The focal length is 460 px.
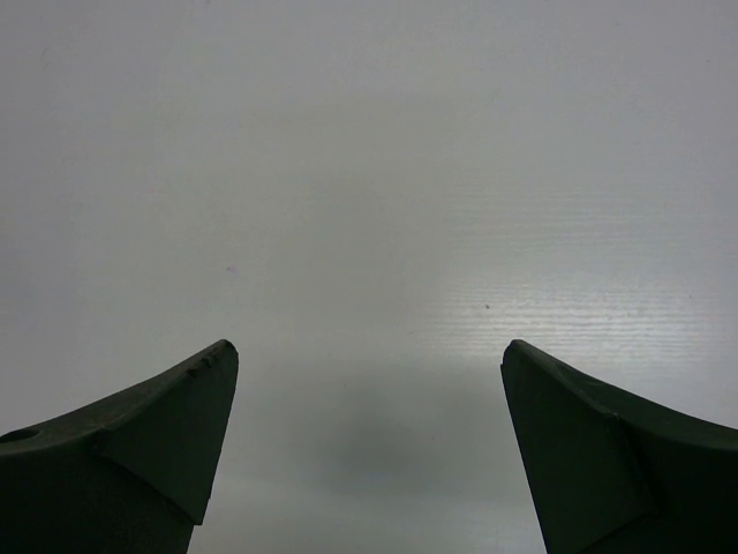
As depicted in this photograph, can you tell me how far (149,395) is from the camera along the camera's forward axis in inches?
3.79

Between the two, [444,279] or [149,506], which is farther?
[444,279]

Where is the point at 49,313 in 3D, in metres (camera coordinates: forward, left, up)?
(0.387, 0.281, -0.029)

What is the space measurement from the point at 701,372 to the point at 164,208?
0.408m

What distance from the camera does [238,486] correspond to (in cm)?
32.5

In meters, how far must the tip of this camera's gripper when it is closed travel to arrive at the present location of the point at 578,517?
0.075

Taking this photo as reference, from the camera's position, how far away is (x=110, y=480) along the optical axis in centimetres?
7.7

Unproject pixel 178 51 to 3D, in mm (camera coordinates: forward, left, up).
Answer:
(406, 177, 206)

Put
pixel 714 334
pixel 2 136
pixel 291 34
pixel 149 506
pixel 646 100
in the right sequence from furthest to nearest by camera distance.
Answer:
pixel 2 136
pixel 291 34
pixel 646 100
pixel 714 334
pixel 149 506

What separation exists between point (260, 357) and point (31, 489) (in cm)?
28.3

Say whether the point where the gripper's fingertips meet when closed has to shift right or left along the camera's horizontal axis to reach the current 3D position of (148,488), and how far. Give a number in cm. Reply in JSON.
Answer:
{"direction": "left", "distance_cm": 4.3}

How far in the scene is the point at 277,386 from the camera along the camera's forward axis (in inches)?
13.03

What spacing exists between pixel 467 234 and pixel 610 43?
17.3 centimetres

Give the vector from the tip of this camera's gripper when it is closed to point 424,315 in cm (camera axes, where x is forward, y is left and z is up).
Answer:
(16.8, -3.7, -0.1)

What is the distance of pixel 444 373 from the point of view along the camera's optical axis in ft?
1.007

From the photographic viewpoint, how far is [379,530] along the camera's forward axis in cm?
29.9

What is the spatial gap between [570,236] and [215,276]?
0.868 ft

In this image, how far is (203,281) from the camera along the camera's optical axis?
14.14 inches

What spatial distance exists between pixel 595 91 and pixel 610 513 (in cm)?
31.5

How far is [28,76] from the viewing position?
0.440m

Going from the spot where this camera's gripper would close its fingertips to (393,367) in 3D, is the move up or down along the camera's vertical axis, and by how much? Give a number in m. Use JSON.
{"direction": "down", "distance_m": 0.037}

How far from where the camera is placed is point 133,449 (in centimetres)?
8.4

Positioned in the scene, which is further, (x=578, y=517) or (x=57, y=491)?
(x=578, y=517)

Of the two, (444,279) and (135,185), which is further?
(135,185)

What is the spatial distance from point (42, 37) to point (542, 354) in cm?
55.9

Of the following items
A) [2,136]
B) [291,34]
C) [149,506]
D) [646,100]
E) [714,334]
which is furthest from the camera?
[2,136]

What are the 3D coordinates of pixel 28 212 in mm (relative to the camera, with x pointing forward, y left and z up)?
(411, 317, 61)
